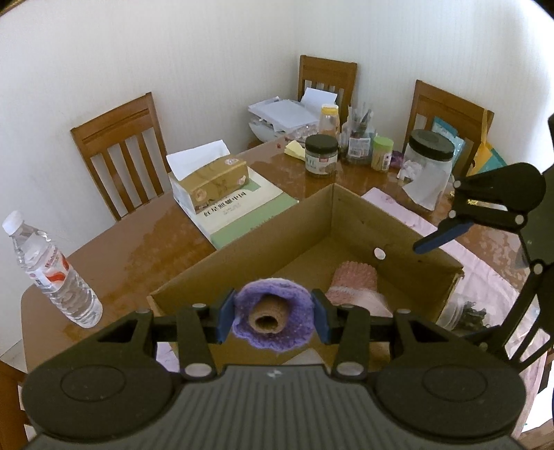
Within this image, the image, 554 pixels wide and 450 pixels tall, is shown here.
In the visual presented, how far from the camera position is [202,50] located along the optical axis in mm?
952

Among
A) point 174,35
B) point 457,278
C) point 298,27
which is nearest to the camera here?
point 457,278

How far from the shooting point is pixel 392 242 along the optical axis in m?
0.324

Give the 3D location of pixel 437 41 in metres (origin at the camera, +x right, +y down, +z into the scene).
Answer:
(0.697, -0.817, 0.695)

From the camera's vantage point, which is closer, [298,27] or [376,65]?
[376,65]

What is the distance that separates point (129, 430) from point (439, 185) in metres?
0.519

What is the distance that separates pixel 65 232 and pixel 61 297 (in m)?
0.961

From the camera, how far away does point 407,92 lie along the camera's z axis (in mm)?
963

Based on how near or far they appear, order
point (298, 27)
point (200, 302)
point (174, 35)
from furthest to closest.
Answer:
point (298, 27)
point (174, 35)
point (200, 302)

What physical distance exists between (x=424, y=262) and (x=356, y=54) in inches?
48.45

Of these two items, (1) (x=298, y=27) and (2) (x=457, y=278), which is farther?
(1) (x=298, y=27)

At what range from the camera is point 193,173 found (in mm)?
458

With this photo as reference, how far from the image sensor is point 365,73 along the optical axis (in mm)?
1074

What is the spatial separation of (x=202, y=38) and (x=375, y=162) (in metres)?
0.995

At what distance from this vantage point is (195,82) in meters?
1.035

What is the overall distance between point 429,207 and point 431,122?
73.6 centimetres

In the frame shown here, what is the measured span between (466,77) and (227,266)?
1.169 meters

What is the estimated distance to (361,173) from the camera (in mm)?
566

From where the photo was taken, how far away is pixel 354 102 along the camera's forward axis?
123.0 centimetres

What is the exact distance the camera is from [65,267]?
10.82 inches

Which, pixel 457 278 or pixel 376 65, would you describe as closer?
pixel 457 278

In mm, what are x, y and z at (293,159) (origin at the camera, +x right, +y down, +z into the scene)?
(48, -183, 623)

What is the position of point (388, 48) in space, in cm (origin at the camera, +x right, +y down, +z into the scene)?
(53.9, -86.8, 89.9)
